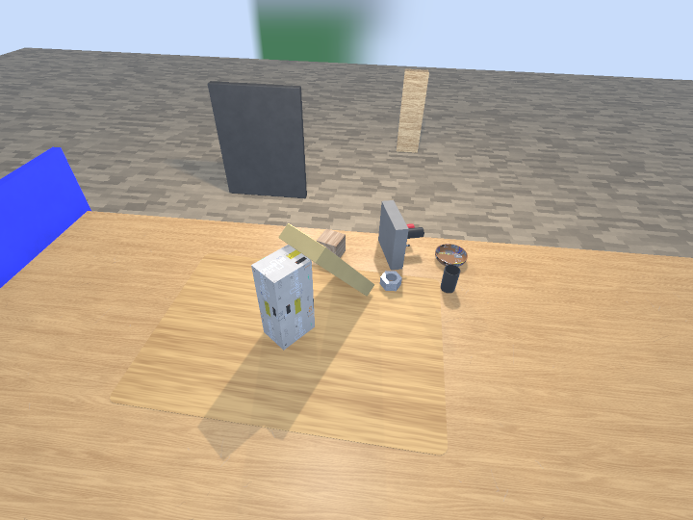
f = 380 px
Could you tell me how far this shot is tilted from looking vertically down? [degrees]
50 degrees
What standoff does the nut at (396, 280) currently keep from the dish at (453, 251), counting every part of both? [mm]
110 mm
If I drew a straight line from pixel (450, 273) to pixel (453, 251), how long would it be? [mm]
109 mm
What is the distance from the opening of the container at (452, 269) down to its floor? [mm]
43 mm
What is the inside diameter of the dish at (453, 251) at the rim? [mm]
68 mm
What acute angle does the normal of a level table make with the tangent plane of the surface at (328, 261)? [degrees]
0 degrees
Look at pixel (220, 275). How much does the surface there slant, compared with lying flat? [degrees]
0 degrees
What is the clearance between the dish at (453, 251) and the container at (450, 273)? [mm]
44 mm
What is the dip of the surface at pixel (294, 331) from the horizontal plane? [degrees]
90 degrees
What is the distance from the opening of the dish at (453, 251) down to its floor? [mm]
14 mm
